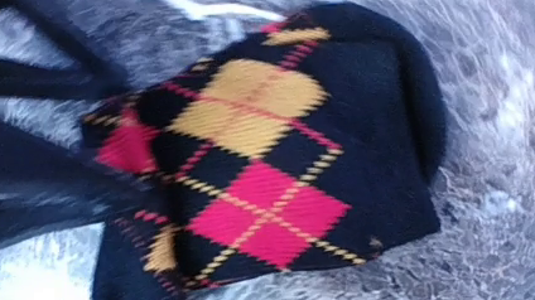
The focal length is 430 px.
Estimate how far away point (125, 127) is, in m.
0.152
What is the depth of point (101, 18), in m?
0.176
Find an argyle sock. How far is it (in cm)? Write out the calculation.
Pixel: (289, 151)
Edges: (200, 61), (294, 270)
Size in pixels = √((294 − 200)² + (270 − 61)²) = 229 px
Real size ≈ 8.3 cm
Distance = focal length × real size ÷ size in pixels = 430 × 8.3 ÷ 229 = 15.6 cm
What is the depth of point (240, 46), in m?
0.149
